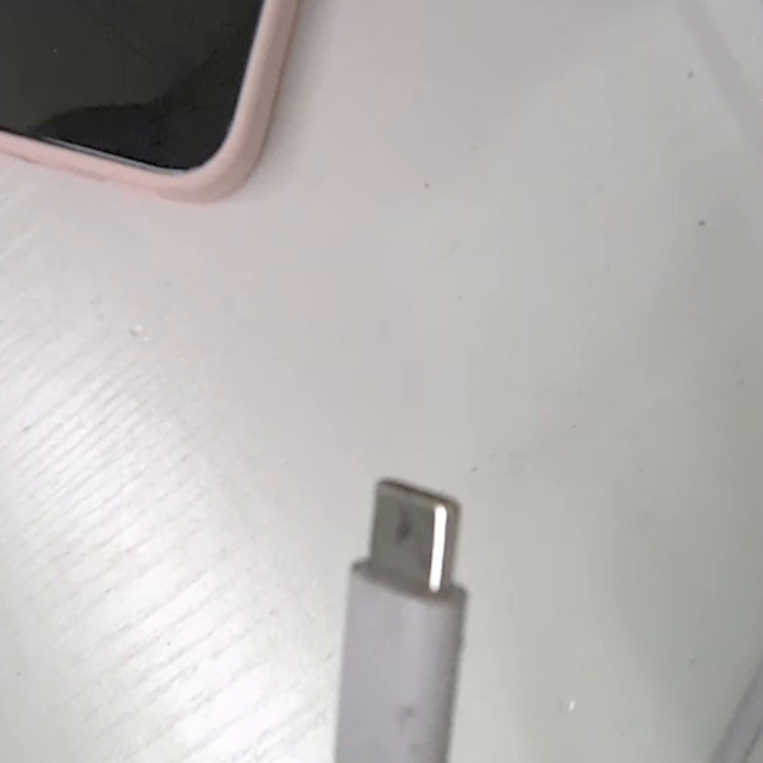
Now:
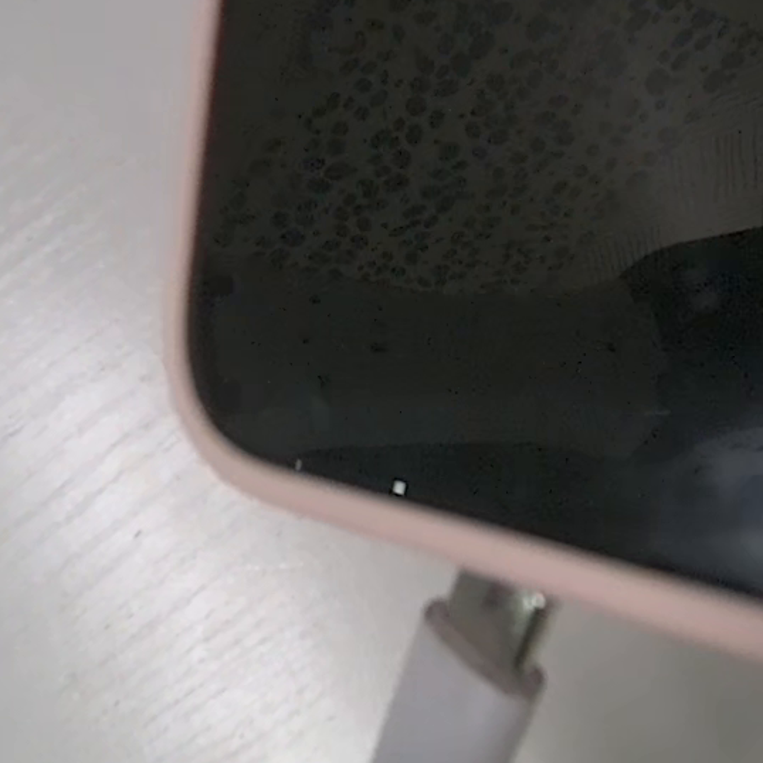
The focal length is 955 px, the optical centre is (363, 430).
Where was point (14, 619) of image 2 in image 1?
[85, 289]
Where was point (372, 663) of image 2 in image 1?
[367, 293]
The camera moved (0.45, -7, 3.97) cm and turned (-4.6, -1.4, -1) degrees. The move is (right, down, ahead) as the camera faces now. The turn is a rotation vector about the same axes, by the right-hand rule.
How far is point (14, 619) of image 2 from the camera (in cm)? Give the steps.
Same point in image 1: (85, 289)
Lens distortion: small, but non-square pixels can throw off triangulation
Estimated depth ≈ 15.0 cm
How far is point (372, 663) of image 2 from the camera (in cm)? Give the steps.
Same point in image 1: (367, 293)
Lens distortion: small, but non-square pixels can throw off triangulation
Estimated depth ≈ 13.9 cm
